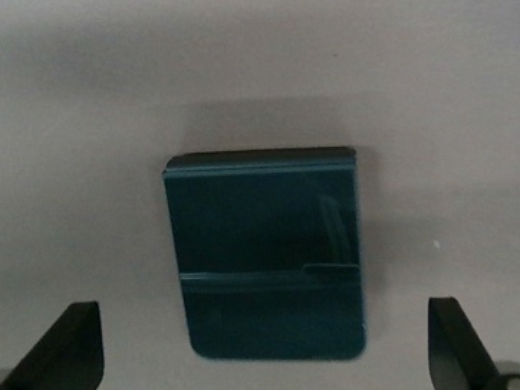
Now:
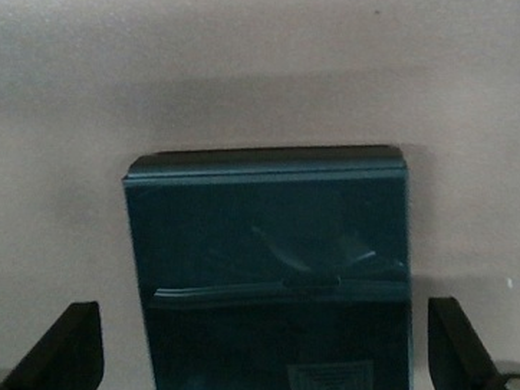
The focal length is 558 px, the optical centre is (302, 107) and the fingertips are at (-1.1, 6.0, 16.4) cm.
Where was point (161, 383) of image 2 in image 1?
[190, 316]
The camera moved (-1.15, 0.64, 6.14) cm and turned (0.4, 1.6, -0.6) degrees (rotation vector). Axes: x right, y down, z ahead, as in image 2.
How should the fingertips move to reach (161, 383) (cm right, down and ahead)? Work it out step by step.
Match in image 1: (190, 316)
Lens distortion: small
Without the rotation = (190, 316) rotated by (-0.4, -1.6, 0.6) degrees = (171, 320)
Parallax in y = 320 − 383 = -63 px
Pixels from centre = 320 − 107 = 213 px
Depth = (focal length × move down − pixels from centre × move ahead) ÷ parallax = (558 × 0.64 − 213 × 6.14) ÷ (-63) = (357.12 − 1307.82) ÷ (-63) = -950.7 ÷ (-63) = 15.1 cm
Right of the camera = (x − centre x) × depth ÷ focal length = (161 − 302) × 15.1 ÷ 558 = -3.8 cm
Down from the camera = (y − centre y) × depth ÷ focal length = (383 − 107) × 15.1 ÷ 558 = 7.5 cm
From the fingertips = (right, down, depth) − fingertips = (-3.8, 7.5, 15.1) − (-1.1, 6.0, 16.4) = (-2.7, 1.5, -1.3) cm
Would closing now pinch that exact spot? maybe
